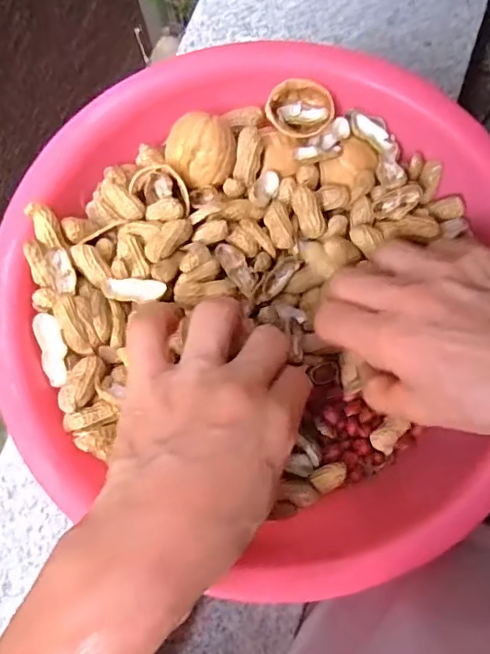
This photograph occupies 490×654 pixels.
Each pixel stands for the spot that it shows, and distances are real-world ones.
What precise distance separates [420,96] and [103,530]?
0.840 feet

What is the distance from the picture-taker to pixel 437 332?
0.700 feet

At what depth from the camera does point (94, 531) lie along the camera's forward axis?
0.188m

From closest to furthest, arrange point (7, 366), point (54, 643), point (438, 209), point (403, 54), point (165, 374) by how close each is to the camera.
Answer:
point (54, 643), point (165, 374), point (7, 366), point (438, 209), point (403, 54)

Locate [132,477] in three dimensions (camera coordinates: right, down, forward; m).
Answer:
(-0.042, 0.056, 0.196)

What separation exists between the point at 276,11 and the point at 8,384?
1.030 ft

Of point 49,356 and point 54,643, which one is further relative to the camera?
point 49,356

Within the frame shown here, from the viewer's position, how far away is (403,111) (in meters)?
0.281

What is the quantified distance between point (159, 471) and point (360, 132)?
0.672 ft

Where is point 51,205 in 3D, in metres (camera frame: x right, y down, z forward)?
(-0.096, -0.060, 0.272)

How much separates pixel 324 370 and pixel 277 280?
0.195 ft

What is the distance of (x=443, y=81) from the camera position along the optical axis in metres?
0.368

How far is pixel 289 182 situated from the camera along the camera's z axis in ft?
0.934

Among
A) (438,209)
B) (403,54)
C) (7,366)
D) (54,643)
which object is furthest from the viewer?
(403,54)

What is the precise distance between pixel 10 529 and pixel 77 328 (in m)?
0.139

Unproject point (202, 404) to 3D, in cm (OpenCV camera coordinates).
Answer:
(-1.6, 3.1, 20.6)

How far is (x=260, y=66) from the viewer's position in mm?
290

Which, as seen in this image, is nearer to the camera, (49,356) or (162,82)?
(49,356)

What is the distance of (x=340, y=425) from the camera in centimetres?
30.2

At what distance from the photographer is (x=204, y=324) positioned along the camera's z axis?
0.225 m

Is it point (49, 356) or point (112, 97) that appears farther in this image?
point (112, 97)

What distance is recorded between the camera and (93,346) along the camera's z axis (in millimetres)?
256

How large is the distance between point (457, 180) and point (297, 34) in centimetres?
18.0
